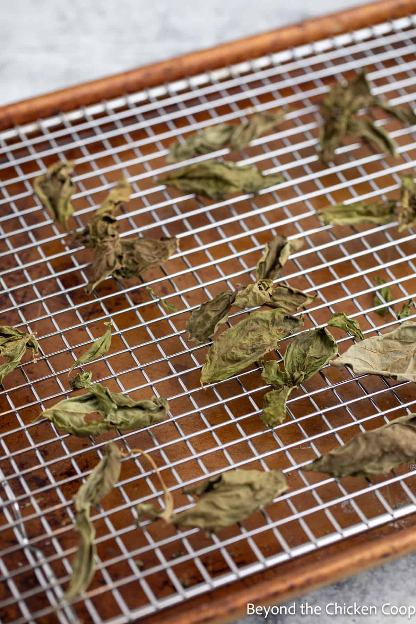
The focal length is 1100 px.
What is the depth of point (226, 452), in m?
0.452
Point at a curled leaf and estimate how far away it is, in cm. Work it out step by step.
Location: (229, 499)
Endpoints: (140, 516), (285, 478)
Span in the image = √((285 - 140)² + (516 - 478)²) = 150 px
Physical span ≈ 5.8 cm
Distance = focal length × physical span / span in the image = 1100 × 5.8 / 150 = 42.5 cm
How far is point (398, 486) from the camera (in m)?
0.450
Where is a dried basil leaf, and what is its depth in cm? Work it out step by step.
Location: (83, 521)
Endpoints: (70, 599), (111, 442)
Span in the image = √((111 - 70)² + (599 - 442)²) = 162 px
Physical span ≈ 6.2 cm
Distance = focal length × physical span / span in the image = 1100 × 6.2 / 162 = 42.1 cm
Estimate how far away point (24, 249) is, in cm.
52.6
